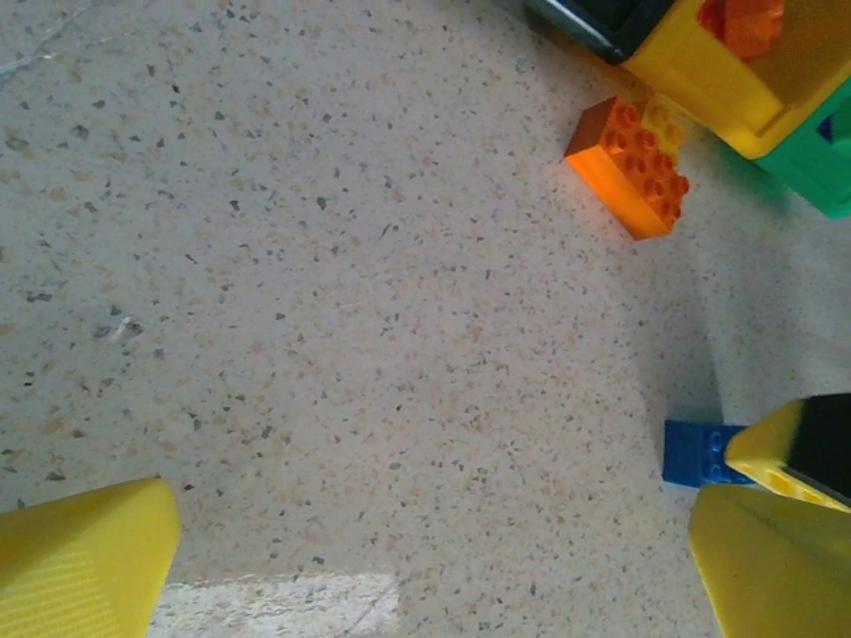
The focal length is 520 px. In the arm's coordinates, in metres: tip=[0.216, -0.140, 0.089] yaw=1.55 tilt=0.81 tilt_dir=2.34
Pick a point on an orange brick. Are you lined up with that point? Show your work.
Orange brick: at (632, 160)
Spot straight below the gripper: (280, 445)
Gap right in the image: about 0.147 m
Gap up in the image: about 0.113 m
Image right, in the arm's axes = (cos(yaw), sin(yaw)) = (cos(1.55), sin(1.55)) = (0.021, 1.000)
Image up, in the arm's axes = (-sin(yaw), cos(yaw)) = (-1.000, 0.021)
Move = gap right * image right + gap up * image up = 0.147 * (0.021, 1.000) + 0.113 * (-1.000, 0.021) = (-0.110, 0.149) m
Goal = tip + move = (0.216, -0.140) + (-0.110, 0.149) = (0.106, 0.009) m
Distance to move = sqrt((-0.110)^2 + 0.149^2) = 0.185 m
Lined up (within 0.02 m)? 0.185 >= 0.02, so no
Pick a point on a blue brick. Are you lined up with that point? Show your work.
Blue brick: at (698, 452)
Spot straight below the gripper: (280, 445)
Gap right in the image: about 0.210 m
Gap up in the image: about -0.023 m
Image right, in the arm's axes = (cos(yaw), sin(yaw)) = (cos(1.55), sin(1.55)) = (0.021, 1.000)
Image up, in the arm's axes = (-sin(yaw), cos(yaw)) = (-1.000, 0.021)
Move = gap right * image right + gap up * image up = 0.210 * (0.021, 1.000) + (-0.023) * (-1.000, 0.021) = (0.027, 0.210) m
Goal = tip + move = (0.216, -0.140) + (0.027, 0.210) = (0.243, 0.070) m
Distance to move = sqrt(0.027^2 + 0.210^2) = 0.212 m
Lined up (within 0.02 m)? 0.212 >= 0.02, so no
